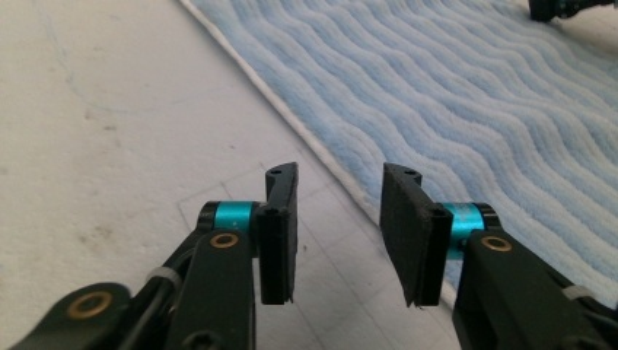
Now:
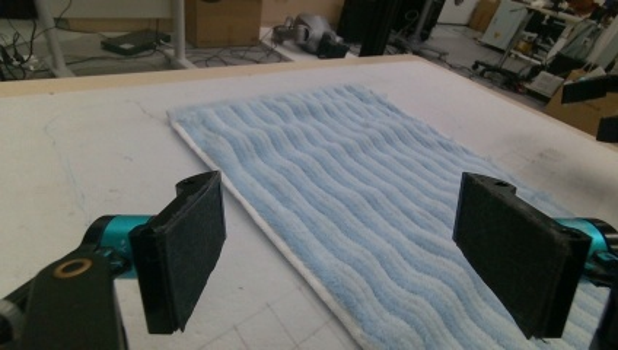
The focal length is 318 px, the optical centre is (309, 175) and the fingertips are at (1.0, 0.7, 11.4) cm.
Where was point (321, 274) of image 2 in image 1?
[324, 136]
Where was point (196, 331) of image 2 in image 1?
[179, 185]
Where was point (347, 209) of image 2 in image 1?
[364, 72]
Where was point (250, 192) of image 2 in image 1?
[249, 52]
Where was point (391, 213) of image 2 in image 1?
[419, 79]
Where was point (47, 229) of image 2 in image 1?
[26, 83]
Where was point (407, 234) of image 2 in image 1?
[437, 99]
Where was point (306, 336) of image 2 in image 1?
[303, 196]
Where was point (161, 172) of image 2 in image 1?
[151, 32]
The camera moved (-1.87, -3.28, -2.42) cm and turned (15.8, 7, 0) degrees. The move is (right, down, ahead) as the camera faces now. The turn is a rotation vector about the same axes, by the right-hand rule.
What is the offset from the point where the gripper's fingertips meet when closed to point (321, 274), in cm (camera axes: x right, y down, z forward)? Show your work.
In image 1: (324, 136)
Lens distortion: small
Corrected for the turn = (324, 136) rotated by (-15.8, -7, 0) degrees = (285, 224)
Disparity in y = 224 − 274 = -50 px
Pixels from centre = 224 − 175 = 49 px
Depth = (focal length × move down − pixels from centre × move ahead) / disparity = (318 × (-3.28) − 49 × (-2.42)) / (-50) = (-1043.04 − (-118.58)) / (-50) = -924.46 / (-50) = 18.5 cm
Right of the camera = (x − centre x) × depth / focal length = (321 − 309) × 18.5 / 318 = 0.7 cm
Down from the camera = (y − centre y) × depth / focal length = (274 − 175) × 18.5 / 318 = 5.8 cm
Offset = (right, down, depth) − fingertips = (0.7, 5.8, 18.5) − (1.0, 0.7, 11.4) = (-0.3, 5.1, 7.1) cm
Between the fingers? no
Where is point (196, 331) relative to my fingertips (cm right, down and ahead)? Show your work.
In image 1: (179, 185)
Lens distortion: small
Corrected for the turn = (179, 185) rotated by (-15.8, -7, 0) degrees = (123, 280)
Disparity in x = 123 − 196 = -73 px
Pixels from centre = 123 − 309 = -186 px
Depth = (focal length × move right − pixels from centre × move ahead) / disparity = (318 × (-1.87) − (-186) × (-2.42)) / (-73) = (-594.66 − 450.12) / (-73) = -1044.78 / (-73) = 14.3 cm
Right of the camera = (x − centre x) × depth / focal length = (196 − 309) × 14.3 / 318 = -5.1 cm
Down from the camera = (y − centre y) × depth / focal length = (331 − 175) × 14.3 / 318 = 7.0 cm
Offset = (right, down, depth) − fingertips = (-5.1, 7.0, 14.3) − (1.0, 0.7, 11.4) = (-6.1, 6.3, 2.9) cm
Between the fingers? no
